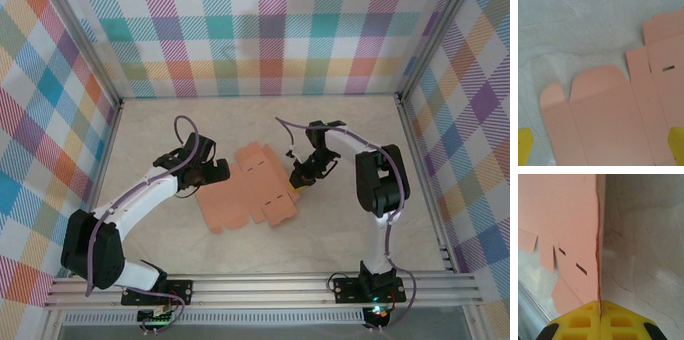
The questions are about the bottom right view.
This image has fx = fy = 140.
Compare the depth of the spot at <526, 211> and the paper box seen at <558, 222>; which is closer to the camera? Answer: paper box seen at <558, 222>
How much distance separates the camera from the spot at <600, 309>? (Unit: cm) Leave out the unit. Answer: 7.7
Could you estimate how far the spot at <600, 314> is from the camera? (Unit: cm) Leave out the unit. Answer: 7.2
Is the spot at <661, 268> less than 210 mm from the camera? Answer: Yes
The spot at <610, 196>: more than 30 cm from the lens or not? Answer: No
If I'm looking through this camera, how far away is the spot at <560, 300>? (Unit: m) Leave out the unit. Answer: 0.234
